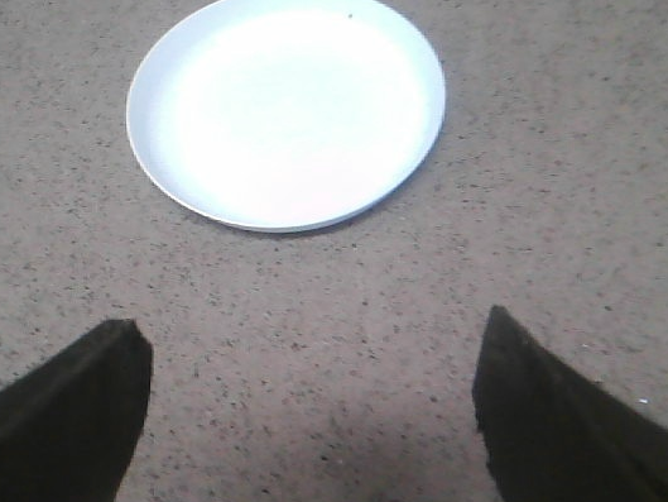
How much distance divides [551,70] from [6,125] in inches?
13.27

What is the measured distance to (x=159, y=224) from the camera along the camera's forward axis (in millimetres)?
339

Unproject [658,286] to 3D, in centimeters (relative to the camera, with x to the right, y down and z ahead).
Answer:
(15.4, 1.7, 30.4)

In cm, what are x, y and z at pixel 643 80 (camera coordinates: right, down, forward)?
(18.0, -10.0, 36.7)

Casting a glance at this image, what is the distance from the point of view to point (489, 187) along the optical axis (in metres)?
0.339

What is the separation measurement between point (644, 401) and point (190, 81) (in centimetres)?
30.3

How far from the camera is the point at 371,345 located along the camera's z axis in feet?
0.977

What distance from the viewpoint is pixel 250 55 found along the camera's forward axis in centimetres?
39.8

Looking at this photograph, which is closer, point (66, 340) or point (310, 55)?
point (66, 340)

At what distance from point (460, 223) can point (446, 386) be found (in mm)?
88

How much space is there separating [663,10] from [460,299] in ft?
0.805

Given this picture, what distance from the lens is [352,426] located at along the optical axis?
28.0cm

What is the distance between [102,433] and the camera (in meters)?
0.095

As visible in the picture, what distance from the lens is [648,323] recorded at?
0.296m

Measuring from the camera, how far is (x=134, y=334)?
106 mm

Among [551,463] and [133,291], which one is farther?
[133,291]

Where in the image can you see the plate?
(288, 104)

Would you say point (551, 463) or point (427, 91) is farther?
point (427, 91)
